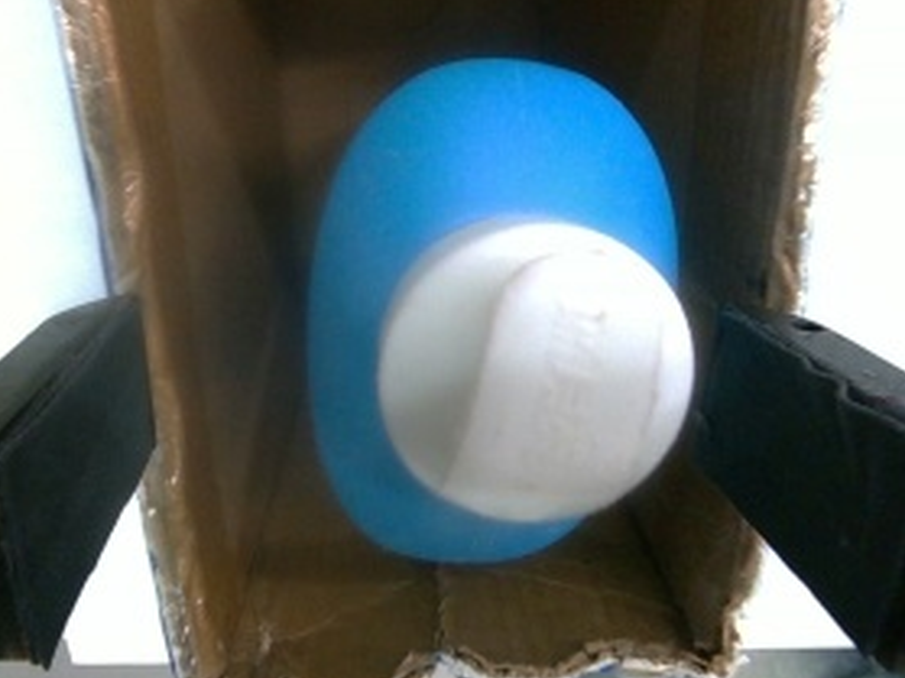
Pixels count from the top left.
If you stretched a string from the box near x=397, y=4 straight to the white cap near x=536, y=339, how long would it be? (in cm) About 20.7 cm.
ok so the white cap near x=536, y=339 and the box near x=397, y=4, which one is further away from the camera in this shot The box.
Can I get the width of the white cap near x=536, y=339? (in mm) About 30 mm.
